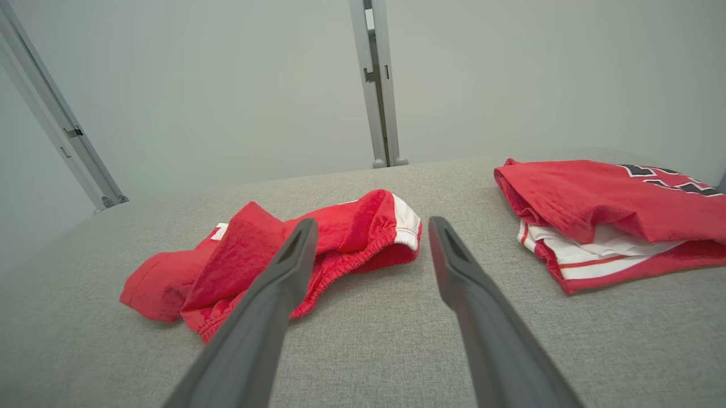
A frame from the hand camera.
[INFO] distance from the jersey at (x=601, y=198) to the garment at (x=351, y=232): 21.7 cm
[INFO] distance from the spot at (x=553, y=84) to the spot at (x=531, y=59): 9.1 cm
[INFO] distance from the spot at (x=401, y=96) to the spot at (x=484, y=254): 62.2 cm
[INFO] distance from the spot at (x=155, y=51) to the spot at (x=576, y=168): 104.3 cm
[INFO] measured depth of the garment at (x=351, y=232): 26.2 cm
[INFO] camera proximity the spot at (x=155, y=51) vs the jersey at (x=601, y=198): the jersey at (x=601, y=198)
